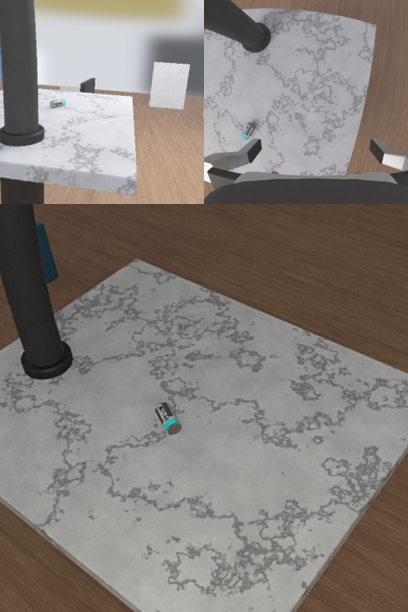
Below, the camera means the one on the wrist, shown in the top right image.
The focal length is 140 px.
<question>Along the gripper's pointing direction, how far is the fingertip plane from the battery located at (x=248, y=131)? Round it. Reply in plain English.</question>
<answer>Projected onto the approach axis, the distance from the fingertips to the battery located at (x=248, y=131) comes to 26 cm.</answer>
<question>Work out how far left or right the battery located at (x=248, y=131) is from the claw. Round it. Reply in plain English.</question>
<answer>The off-center distance of the battery located at (x=248, y=131) from the gripper centerline is 20 cm to the left.</answer>
